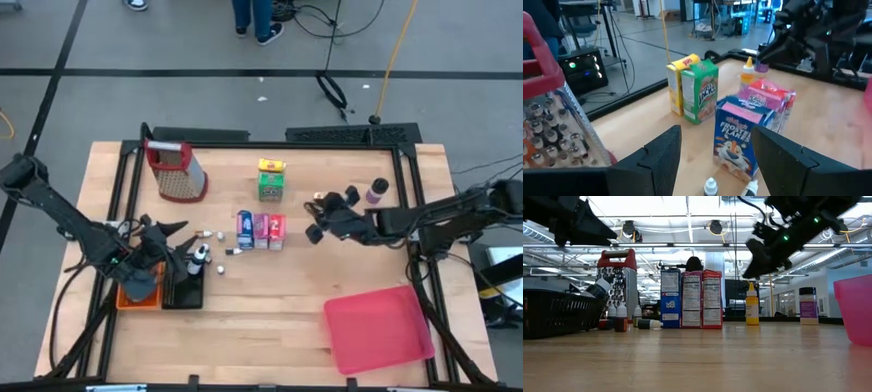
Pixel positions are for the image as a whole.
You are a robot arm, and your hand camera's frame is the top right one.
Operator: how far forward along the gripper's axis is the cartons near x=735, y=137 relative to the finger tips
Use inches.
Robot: Roughly 4.7 in.
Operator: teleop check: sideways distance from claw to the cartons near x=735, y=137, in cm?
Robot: Approximately 4.1 cm to the right.
